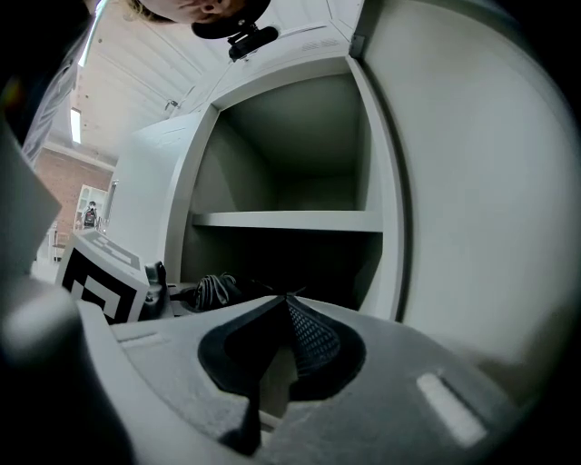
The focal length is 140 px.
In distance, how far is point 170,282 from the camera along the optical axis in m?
0.153

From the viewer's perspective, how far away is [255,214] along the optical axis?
0.170 meters

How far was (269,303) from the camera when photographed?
0.093 metres

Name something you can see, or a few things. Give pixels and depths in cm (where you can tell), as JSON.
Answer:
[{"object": "umbrella", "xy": [213, 291]}, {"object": "shelf", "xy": [285, 219], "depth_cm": 15.4}]

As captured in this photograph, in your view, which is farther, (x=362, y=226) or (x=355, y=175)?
(x=355, y=175)

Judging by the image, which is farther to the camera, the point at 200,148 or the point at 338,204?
the point at 338,204

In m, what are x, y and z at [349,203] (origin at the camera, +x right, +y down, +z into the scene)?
(0.209, -0.096, 0.455)

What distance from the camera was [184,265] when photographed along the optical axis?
19.2cm

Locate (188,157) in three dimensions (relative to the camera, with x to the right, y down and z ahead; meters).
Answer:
(-0.157, -0.115, 0.169)

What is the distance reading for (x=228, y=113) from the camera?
0.224 m

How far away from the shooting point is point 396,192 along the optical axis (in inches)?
2.74

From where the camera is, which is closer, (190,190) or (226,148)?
(190,190)

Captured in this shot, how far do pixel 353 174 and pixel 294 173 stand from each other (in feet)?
0.708

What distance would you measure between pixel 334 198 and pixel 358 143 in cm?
21.6

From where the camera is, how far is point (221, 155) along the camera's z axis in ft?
0.833

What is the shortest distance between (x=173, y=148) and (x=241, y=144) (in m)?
0.166

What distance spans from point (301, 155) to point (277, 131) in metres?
0.116

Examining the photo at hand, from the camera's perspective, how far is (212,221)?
0.197 meters
